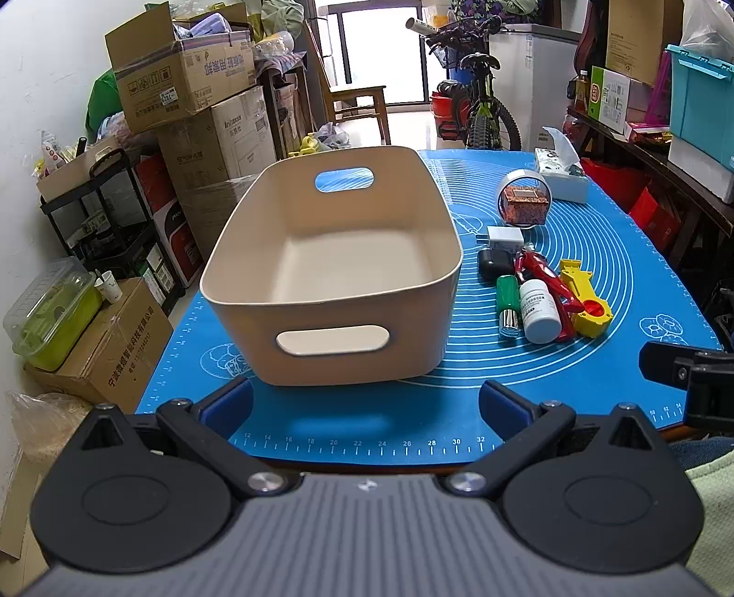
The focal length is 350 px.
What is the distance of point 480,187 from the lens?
578 mm

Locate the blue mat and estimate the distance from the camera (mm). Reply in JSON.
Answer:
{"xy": [599, 367], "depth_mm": 280}

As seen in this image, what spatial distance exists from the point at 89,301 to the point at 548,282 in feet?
3.60

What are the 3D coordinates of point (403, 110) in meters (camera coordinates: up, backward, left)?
(1.794, -2.942, -0.340)

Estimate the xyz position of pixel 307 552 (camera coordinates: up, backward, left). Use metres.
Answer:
(-0.038, -0.041, 0.009)

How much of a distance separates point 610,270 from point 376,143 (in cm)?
213.8

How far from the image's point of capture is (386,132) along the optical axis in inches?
79.28

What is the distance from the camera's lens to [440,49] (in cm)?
122.3

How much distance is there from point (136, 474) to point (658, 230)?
1.18 m

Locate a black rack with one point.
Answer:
(105, 215)

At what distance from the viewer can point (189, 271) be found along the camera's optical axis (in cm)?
122.7

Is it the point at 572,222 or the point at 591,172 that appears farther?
the point at 591,172

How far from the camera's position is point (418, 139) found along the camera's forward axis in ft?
7.57

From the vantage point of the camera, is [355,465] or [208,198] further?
[208,198]

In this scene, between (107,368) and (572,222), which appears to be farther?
(107,368)

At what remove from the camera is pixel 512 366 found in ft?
0.98

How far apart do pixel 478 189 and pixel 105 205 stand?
0.98 metres

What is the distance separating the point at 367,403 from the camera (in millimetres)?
291

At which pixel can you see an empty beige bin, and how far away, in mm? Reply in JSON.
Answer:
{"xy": [331, 261], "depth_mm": 452}

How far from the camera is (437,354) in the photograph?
0.28 m
